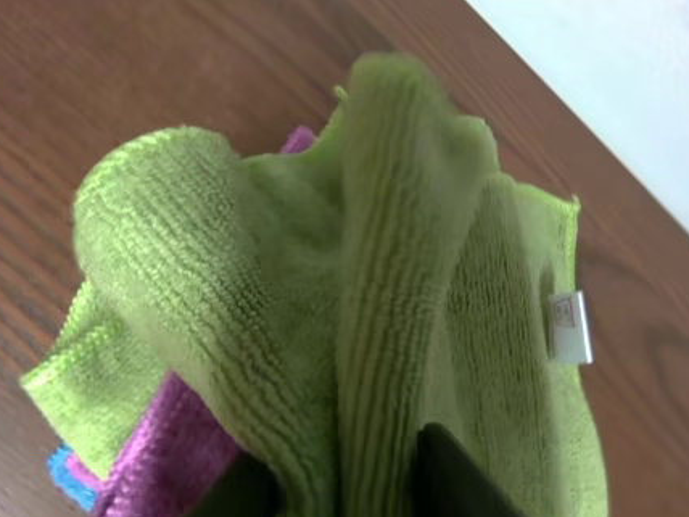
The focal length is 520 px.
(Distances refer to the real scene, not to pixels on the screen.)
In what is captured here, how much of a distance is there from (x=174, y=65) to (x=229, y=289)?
0.710ft

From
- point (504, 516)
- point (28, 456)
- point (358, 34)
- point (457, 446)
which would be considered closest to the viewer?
point (504, 516)

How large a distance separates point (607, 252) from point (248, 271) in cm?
33.7

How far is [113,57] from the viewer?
0.841 ft

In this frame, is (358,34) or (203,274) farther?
(358,34)

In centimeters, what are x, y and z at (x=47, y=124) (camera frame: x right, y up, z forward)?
(-13.6, 6.1, 23.8)

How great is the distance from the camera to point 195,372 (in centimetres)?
8.6

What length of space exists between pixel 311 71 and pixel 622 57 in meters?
0.225

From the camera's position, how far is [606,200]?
0.375 m

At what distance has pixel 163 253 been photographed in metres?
0.089

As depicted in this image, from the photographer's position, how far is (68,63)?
247 millimetres

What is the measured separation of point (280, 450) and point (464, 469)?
0.091ft

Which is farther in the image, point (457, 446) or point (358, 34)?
point (358, 34)

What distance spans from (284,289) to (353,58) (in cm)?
25.0

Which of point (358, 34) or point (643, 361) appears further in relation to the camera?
point (643, 361)

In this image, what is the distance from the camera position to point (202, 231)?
0.093 meters

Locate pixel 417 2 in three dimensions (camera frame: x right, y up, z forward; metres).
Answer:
(0.048, 0.168, 0.344)

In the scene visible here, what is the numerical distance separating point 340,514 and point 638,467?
0.329m

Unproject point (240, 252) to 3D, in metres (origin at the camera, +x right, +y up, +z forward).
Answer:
(-0.019, 0.001, 0.095)

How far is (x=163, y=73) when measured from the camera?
0.868 feet

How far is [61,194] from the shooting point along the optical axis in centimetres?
23.4

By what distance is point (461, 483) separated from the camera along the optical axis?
0.069 meters

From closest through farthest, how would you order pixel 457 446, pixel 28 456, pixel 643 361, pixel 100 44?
pixel 457 446, pixel 28 456, pixel 100 44, pixel 643 361
